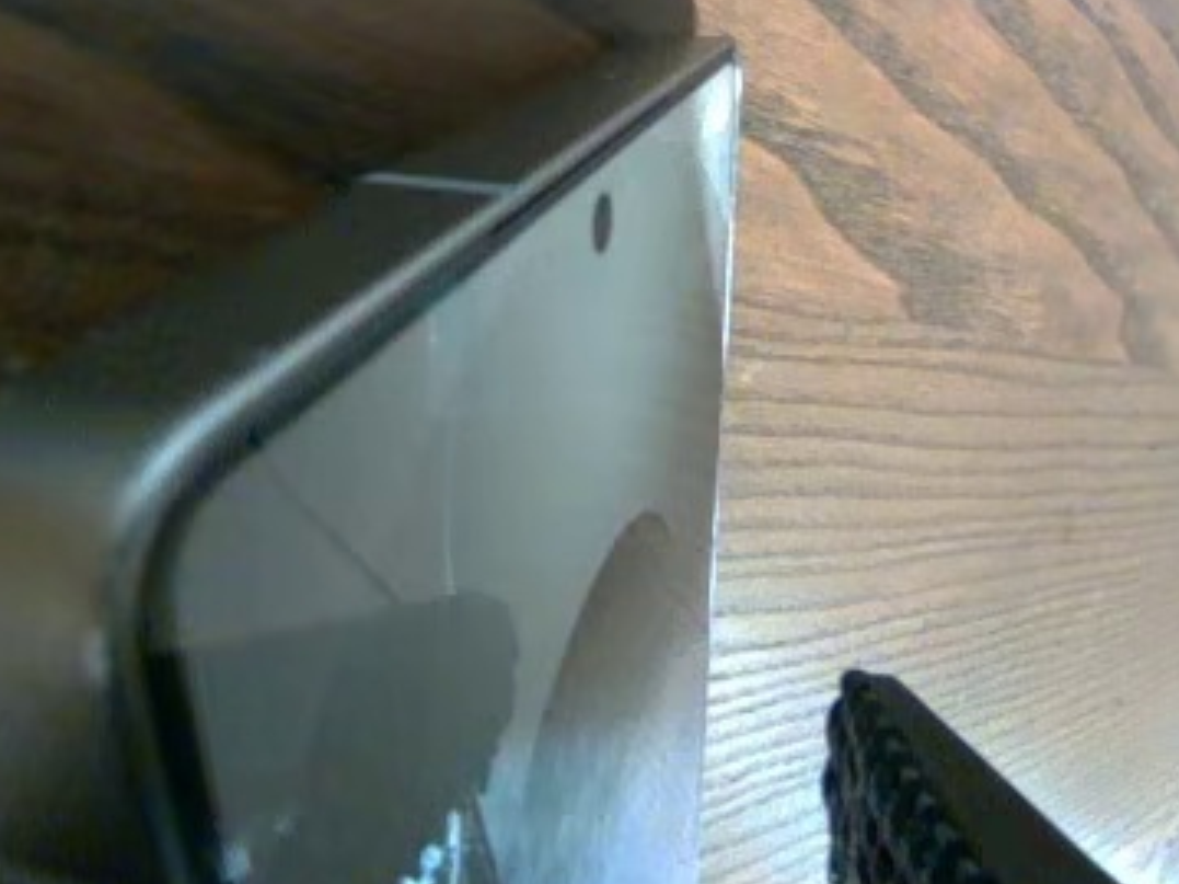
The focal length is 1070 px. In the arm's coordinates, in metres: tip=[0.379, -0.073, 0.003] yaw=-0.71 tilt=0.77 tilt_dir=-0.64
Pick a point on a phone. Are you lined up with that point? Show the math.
Phone: at (303, 547)
Going straight down, the gripper lands at: (501, 649)
Gap right in the image ≈ -0.030 m
Gap up in the image ≈ 0.038 m
Image right, in the arm's axes = (cos(yaw), sin(yaw)) = (cos(-0.71), sin(-0.71)) = (0.758, -0.652)
Image up, in the arm's axes = (-sin(yaw), cos(yaw)) = (0.652, 0.758)
Move = gap right × image right + gap up × image up = -0.030 × (0.758, -0.652) + 0.038 × (0.652, 0.758) = (0.002, 0.048) m
New position = tip + move = (0.379, -0.073) + (0.002, 0.048) = (0.381, -0.025) m
Distance to move = √(0.002² + 0.048²) = 0.048 m
Lined up (within 0.02 m)? 0.048 ≥ 0.02, so no
